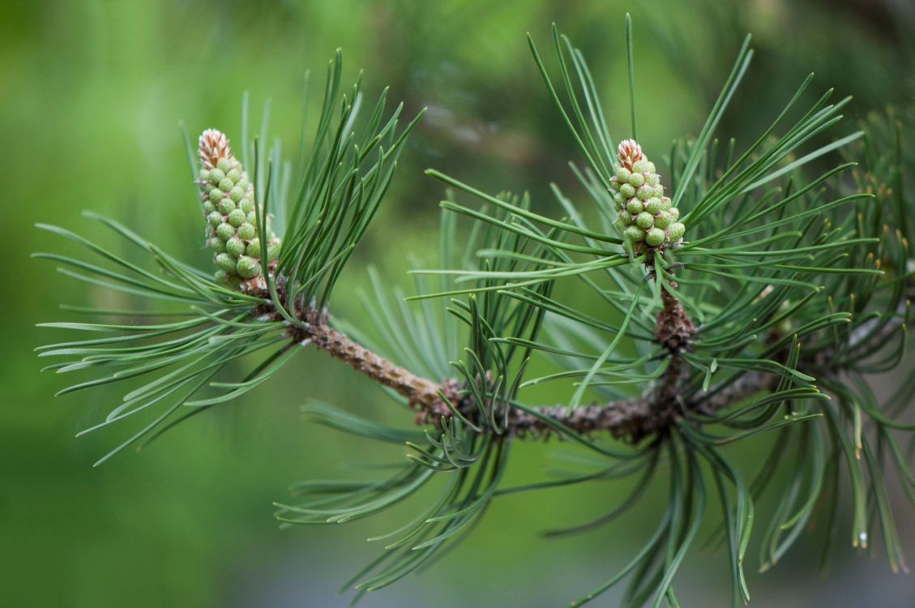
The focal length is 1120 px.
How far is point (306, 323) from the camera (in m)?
0.242
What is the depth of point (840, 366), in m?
0.281
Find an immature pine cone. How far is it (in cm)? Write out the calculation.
Position in the image: (232, 216)
Opposite edges: (207, 129), (252, 287)
Size in pixels = √((252 − 207)² + (287 − 129)²) = 164 px
True size ≈ 3.4 cm
Depth = focal length × true size / size in pixels = 1120 × 3.4 / 164 = 23.2 cm
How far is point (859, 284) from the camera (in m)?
0.272
